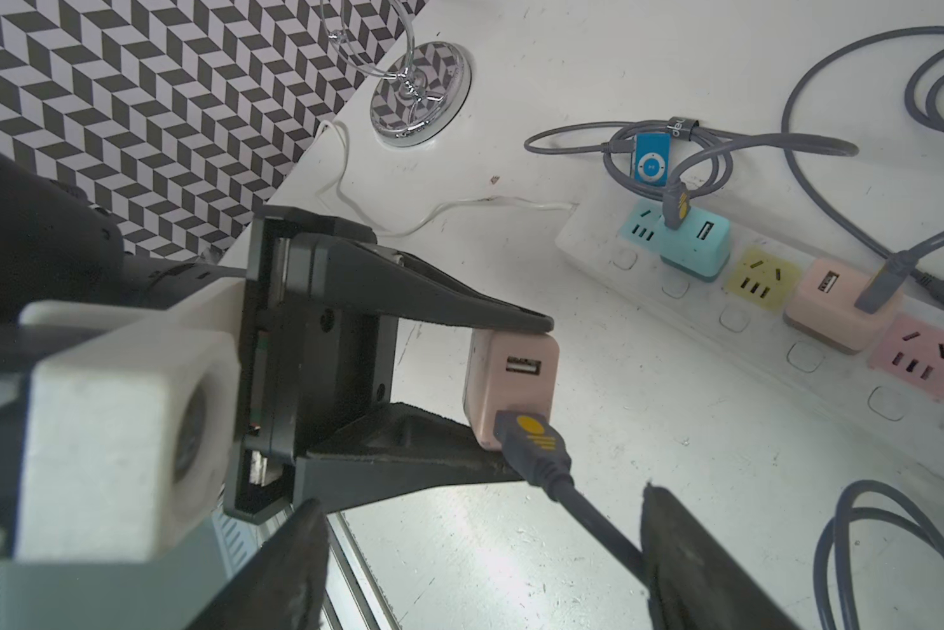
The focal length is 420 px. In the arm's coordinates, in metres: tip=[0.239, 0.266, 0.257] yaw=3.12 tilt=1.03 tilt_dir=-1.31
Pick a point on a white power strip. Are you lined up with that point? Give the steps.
White power strip: pixel (626, 263)
Spot straight below the gripper: (615, 522)
Offset right in the image ≈ 0.039 m
Offset up in the image ≈ 0.166 m
Image right, in the arm's axes = (cos(yaw), sin(yaw)) = (cos(3.12), sin(3.12)) = (-1.000, 0.022)
Image up, in the arm's axes = (-sin(yaw), cos(yaw)) = (-0.022, -1.000)
Move = offset right × image right + offset up × image up = 0.039 × (-1.000, 0.022) + 0.166 × (-0.022, -1.000) = (-0.043, -0.165) m
New position = tip + move = (0.239, 0.266) + (-0.043, -0.165) = (0.196, 0.101) m
Distance to move = √((-0.043)² + (-0.165)²) = 0.171 m
Lined up (within 0.02 m)? 0.171 ≥ 0.02, so no
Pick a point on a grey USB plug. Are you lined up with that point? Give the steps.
Grey USB plug: pixel (531, 447)
Spot straight below the gripper: (615, 522)
Offset right in the image ≈ 0.006 m, ignoring height (the point only appears left of the landing spot because of the viewpoint)
Offset up in the image ≈ 0.017 m
Image right, in the arm's axes = (cos(yaw), sin(yaw)) = (cos(3.12), sin(3.12)) = (-1.000, 0.022)
Image up, in the arm's axes = (-sin(yaw), cos(yaw)) = (-0.022, -1.000)
Move = offset right × image right + offset up × image up = 0.006 × (-1.000, 0.022) + 0.017 × (-0.022, -1.000) = (-0.006, -0.017) m
New position = tip + move = (0.239, 0.266) + (-0.006, -0.017) = (0.233, 0.249) m
Distance to move = √((-0.006)² + (-0.017)²) = 0.018 m
Lined up (within 0.02 m)? 0.018 < 0.02, so yes
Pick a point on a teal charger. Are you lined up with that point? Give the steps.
Teal charger: pixel (697, 247)
Spot straight below the gripper: (615, 522)
Offset right in the image ≈ 0.085 m
Offset up in the image ≈ 0.154 m
Image right, in the arm's axes = (cos(yaw), sin(yaw)) = (cos(3.12), sin(3.12)) = (-1.000, 0.022)
Image up, in the arm's axes = (-sin(yaw), cos(yaw)) = (-0.022, -1.000)
Move = offset right × image right + offset up × image up = 0.085 × (-1.000, 0.022) + 0.154 × (-0.022, -1.000) = (-0.088, -0.152) m
New position = tip + move = (0.239, 0.266) + (-0.088, -0.152) = (0.151, 0.114) m
Distance to move = √((-0.088)² + (-0.152)²) = 0.176 m
Lined up (within 0.02 m)? 0.176 ≥ 0.02, so no
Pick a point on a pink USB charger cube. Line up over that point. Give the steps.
Pink USB charger cube: pixel (508, 384)
Spot straight below the gripper: (615, 522)
Offset right in the image ≈ -0.004 m
Offset up in the image ≈ 0.038 m
Image right, in the arm's axes = (cos(yaw), sin(yaw)) = (cos(3.12), sin(3.12)) = (-1.000, 0.022)
Image up, in the arm's axes = (-sin(yaw), cos(yaw)) = (-0.022, -1.000)
Move = offset right × image right + offset up × image up = -0.004 × (-1.000, 0.022) + 0.038 × (-0.022, -1.000) = (0.003, -0.038) m
New position = tip + move = (0.239, 0.266) + (0.003, -0.038) = (0.242, 0.228) m
Distance to move = √(0.003² + (-0.038)²) = 0.038 m
Lined up before the move (within 0.02 m)? 0.038 ≥ 0.02, so no
